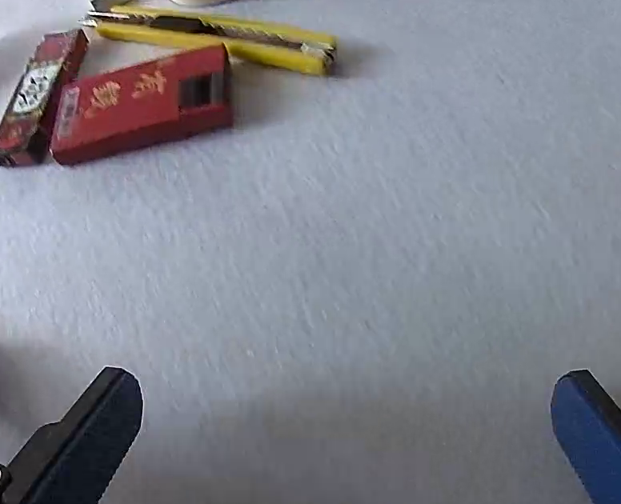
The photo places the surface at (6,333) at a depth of 14.1 centimeters.
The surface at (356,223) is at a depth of 14.4 centimeters.
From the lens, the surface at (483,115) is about 15.5 centimeters away.
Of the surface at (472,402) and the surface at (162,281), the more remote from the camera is the surface at (162,281).
